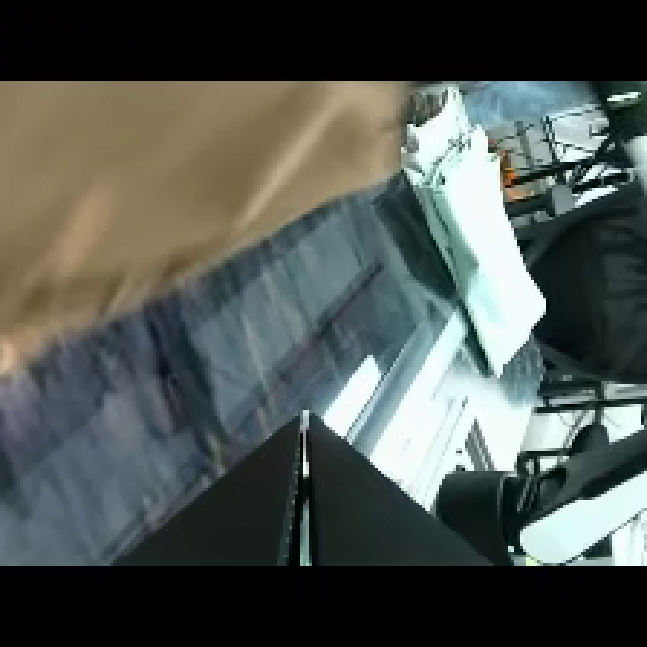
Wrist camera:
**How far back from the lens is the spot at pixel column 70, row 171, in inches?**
17.5 inches

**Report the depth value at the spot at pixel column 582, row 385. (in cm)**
189.8 centimeters

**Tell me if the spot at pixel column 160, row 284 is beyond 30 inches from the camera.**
Nope

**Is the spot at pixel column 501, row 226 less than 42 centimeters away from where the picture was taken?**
Nope

